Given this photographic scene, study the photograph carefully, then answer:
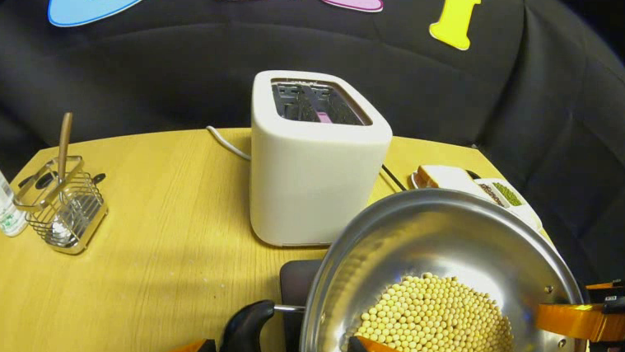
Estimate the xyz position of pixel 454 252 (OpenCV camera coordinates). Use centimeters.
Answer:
(14.4, 7.8, 22.6)

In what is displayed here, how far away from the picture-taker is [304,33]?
482 mm

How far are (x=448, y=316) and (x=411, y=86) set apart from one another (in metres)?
0.596

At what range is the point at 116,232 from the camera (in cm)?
26.9

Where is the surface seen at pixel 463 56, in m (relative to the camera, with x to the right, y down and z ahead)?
(0.410, -0.385, 0.557)

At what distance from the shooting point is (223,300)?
22.4 centimetres

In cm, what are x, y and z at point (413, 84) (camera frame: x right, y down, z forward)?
(26.1, -27.4, 60.7)

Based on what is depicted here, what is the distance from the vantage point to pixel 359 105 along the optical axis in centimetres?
25.6

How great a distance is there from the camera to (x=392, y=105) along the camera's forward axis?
64.2 cm

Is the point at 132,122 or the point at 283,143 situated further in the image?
the point at 132,122

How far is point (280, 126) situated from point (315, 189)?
0.074 meters

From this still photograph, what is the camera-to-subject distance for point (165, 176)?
0.383 m

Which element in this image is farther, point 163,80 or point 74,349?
point 163,80

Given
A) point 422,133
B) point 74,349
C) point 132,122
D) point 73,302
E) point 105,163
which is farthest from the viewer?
point 422,133

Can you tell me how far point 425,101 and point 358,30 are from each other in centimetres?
28.7

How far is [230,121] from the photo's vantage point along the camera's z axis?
0.590m

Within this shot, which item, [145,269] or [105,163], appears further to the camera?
[105,163]

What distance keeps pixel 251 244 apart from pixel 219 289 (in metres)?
0.076

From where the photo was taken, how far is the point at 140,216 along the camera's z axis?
0.304 meters

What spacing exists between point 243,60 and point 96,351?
23.65 inches

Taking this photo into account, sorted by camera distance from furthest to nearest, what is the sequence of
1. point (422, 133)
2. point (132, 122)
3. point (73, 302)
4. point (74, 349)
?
point (422, 133) > point (132, 122) > point (73, 302) > point (74, 349)

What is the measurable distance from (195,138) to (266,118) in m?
0.344

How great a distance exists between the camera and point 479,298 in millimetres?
203
